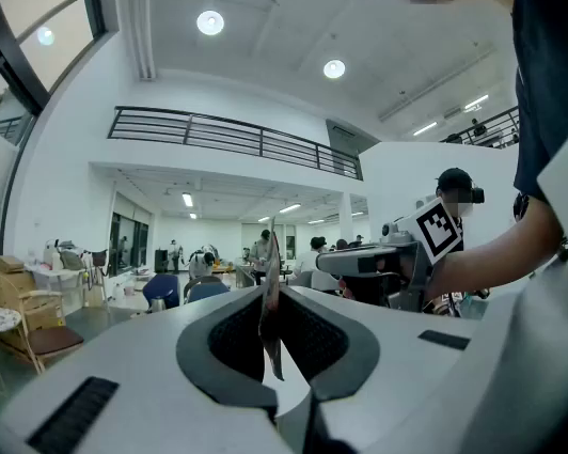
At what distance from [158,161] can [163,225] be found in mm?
5595

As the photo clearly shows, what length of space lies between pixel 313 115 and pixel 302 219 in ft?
15.373

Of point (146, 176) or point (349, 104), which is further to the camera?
point (349, 104)

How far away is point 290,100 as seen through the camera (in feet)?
13.800

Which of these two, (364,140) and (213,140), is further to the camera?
(364,140)

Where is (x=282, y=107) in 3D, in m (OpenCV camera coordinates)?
(0.003, -3.704, 4.213)

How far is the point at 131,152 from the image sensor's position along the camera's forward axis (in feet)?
6.760

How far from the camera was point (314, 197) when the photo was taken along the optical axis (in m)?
5.377

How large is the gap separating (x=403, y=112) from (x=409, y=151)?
4395 mm

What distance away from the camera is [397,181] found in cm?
382.9

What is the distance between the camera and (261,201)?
5.512m

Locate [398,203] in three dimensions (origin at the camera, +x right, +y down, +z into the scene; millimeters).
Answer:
(3064, -555, 3823)

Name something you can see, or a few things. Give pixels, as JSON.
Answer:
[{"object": "packet", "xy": [270, 307]}]

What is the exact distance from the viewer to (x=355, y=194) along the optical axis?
4.624m

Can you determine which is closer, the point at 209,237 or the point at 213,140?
the point at 213,140

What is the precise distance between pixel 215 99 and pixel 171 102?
3.648 ft

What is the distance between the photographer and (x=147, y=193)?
441.6 centimetres

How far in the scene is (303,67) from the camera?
3.545m
